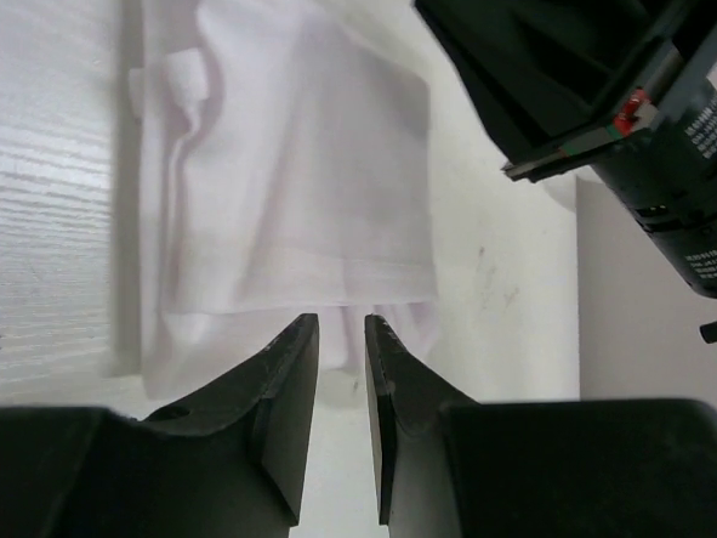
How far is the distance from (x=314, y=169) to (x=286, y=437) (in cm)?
15.4

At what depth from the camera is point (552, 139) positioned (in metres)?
0.19

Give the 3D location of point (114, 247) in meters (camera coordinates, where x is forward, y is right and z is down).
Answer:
(0.153, -0.080, -0.007)

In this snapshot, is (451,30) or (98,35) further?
(451,30)

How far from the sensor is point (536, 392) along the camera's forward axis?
1.731 feet

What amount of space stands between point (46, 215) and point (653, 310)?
773mm

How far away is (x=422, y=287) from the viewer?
315mm

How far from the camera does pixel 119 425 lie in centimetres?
3.9

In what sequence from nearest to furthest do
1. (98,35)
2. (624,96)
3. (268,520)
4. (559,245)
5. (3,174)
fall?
1. (268,520)
2. (3,174)
3. (98,35)
4. (624,96)
5. (559,245)

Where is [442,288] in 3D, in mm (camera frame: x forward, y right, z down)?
(342, 60, 14)

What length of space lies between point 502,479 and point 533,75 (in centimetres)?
18.5

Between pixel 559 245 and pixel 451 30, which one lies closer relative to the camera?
pixel 451 30

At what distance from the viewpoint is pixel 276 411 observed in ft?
0.29

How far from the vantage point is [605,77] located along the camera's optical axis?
181 millimetres

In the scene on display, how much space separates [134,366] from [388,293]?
15.8 cm

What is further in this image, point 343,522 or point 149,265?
point 343,522

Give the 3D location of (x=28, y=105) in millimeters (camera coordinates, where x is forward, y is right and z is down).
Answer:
(134, -95, -47)

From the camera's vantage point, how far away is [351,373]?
25.3 cm

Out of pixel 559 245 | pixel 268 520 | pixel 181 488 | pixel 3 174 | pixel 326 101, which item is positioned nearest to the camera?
pixel 181 488

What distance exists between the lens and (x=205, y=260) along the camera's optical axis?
0.18m

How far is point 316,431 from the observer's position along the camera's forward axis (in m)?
0.23

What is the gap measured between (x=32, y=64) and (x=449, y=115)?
11.23 inches

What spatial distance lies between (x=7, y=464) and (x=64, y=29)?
0.15 metres
